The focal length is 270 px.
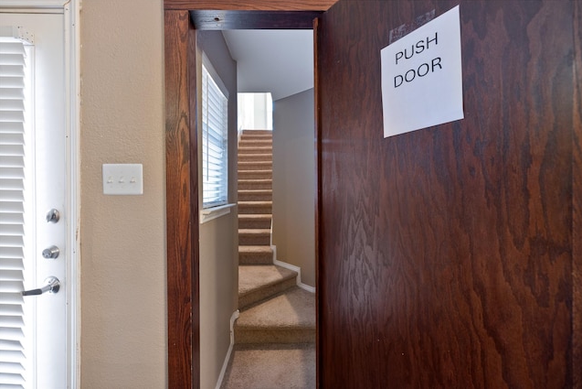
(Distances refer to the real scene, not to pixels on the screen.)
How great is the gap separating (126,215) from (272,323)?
5.36 ft

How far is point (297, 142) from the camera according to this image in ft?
10.5

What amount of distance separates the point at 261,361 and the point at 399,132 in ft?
6.49

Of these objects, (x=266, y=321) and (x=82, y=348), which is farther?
(x=266, y=321)

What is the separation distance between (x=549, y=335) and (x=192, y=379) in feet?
3.69

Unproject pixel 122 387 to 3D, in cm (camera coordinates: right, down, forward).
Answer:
(-65, 74, 104)

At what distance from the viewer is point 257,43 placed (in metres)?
2.07

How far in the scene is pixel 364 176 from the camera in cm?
91

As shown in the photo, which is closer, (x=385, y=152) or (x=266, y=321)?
(x=385, y=152)

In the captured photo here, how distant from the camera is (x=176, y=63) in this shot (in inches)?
40.7

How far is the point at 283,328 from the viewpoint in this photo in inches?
88.2

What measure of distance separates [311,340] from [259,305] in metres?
0.59

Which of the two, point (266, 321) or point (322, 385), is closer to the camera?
point (322, 385)

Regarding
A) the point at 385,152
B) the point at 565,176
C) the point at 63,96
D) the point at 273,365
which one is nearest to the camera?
the point at 565,176

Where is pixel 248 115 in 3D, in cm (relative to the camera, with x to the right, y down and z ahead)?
(-95, -178, 614)

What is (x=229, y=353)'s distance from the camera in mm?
2064

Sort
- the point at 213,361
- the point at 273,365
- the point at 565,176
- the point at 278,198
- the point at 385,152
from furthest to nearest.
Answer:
the point at 278,198 > the point at 273,365 > the point at 213,361 > the point at 385,152 > the point at 565,176

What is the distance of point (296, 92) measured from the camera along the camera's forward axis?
315 centimetres

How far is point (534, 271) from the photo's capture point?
0.55 meters

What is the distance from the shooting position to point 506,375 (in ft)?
1.91

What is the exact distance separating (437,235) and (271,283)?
225cm

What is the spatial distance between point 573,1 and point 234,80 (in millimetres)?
2240

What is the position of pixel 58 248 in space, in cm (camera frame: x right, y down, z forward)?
(-86, 20, 100)
